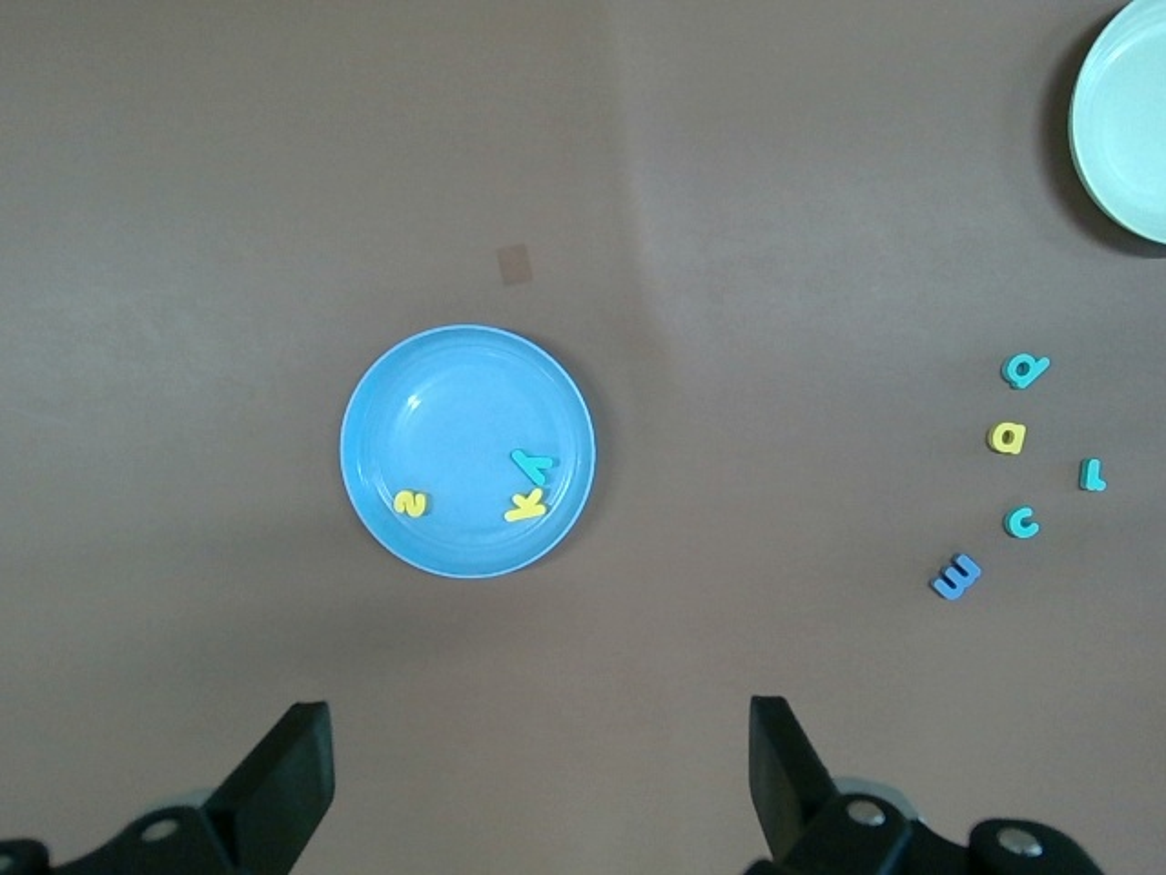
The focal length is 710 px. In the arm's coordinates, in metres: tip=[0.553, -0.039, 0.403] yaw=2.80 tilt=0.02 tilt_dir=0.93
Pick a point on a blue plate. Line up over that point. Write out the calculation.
Blue plate: at (460, 396)
Going straight down, the gripper lands at: (579, 469)
Gap right in the image ≈ -0.094 m
Gap up in the image ≈ 0.059 m
Image right, in the arm's axes = (cos(yaw), sin(yaw)) = (cos(2.80), sin(2.80)) = (-0.942, 0.335)
Image up, in the arm's axes = (-sin(yaw), cos(yaw)) = (-0.335, -0.942)
Move = gap right · image right + gap up · image up = -0.094 · (-0.942, 0.335) + 0.059 · (-0.335, -0.942) = (0.069, -0.087) m
Goal = tip + move = (0.553, -0.039) + (0.069, -0.087) = (0.622, -0.126) m
Length of the move = √(0.069² + (-0.087)²) = 0.111 m
Lined up before the move (within 0.02 m)? 0.111 ≥ 0.02, so no
